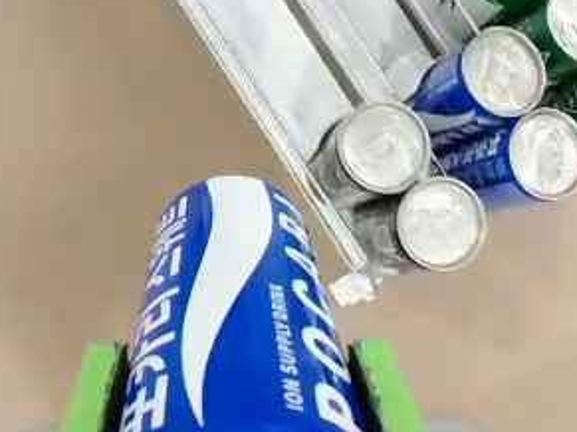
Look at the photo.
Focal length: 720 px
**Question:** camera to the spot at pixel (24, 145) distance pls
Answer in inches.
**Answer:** The spot at pixel (24, 145) sits about 18.8 inches away.

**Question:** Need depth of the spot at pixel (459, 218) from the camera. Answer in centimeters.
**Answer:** The spot at pixel (459, 218) sits about 38.9 centimeters away.

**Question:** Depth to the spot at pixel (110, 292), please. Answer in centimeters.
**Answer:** Around 48.1 centimeters.

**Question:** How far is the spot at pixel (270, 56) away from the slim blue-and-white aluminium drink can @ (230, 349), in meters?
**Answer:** Looks like 0.399 meters.

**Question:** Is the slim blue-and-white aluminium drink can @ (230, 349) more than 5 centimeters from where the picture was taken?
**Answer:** yes

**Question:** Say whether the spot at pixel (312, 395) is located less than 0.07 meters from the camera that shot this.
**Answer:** no

